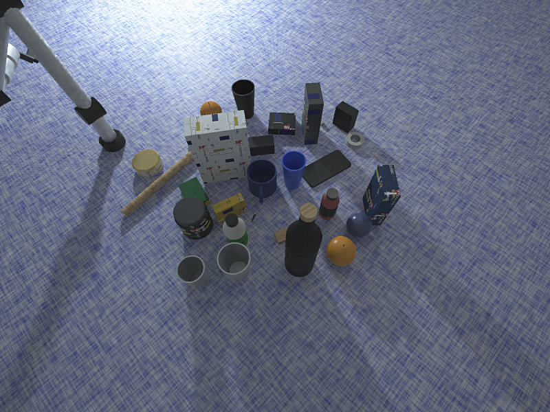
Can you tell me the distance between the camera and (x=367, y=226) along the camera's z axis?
0.780m

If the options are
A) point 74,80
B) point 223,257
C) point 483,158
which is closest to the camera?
point 223,257

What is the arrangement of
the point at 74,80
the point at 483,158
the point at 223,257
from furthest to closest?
1. the point at 483,158
2. the point at 74,80
3. the point at 223,257

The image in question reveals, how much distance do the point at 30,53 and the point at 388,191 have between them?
107.8 cm

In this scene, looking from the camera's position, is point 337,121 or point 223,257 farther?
point 337,121

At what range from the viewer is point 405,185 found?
90.5cm

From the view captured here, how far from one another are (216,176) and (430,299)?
25.75 inches

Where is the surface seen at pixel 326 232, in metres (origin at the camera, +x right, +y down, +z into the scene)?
(0.142, 0.073, 0.838)

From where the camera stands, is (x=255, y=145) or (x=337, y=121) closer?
(x=255, y=145)

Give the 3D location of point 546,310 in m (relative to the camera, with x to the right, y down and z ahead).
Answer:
(0.654, 0.252, 0.735)

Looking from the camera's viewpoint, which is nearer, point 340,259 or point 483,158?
point 340,259

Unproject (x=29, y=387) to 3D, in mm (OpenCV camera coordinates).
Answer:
(-541, 401, 674)

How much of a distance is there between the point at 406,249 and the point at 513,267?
10.53 inches

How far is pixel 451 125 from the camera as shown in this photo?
3.323ft

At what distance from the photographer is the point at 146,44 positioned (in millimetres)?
1234

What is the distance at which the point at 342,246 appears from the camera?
2.446ft

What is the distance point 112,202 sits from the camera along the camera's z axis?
0.891 m

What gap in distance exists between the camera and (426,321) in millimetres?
728

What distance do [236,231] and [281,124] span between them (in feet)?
1.430

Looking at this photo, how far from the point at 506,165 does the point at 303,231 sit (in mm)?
764

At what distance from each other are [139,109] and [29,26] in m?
0.387

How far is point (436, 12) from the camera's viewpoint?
131.3cm

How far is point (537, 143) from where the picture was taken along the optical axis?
0.972 meters
